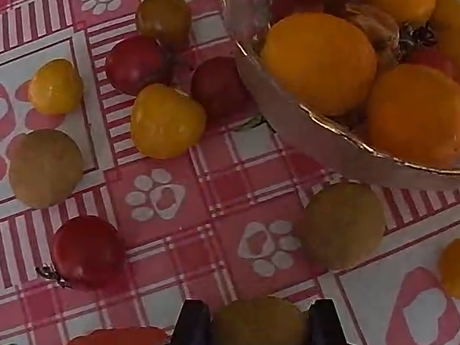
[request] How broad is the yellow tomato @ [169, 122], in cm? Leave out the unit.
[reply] 2
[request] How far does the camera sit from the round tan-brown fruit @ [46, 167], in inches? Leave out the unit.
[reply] 5
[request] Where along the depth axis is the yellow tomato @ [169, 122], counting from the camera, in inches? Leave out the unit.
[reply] 5
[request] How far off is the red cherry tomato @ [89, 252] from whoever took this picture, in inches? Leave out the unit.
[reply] 5
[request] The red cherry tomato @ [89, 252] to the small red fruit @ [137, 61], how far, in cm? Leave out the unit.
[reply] 6
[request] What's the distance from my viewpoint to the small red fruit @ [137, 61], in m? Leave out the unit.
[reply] 0.14
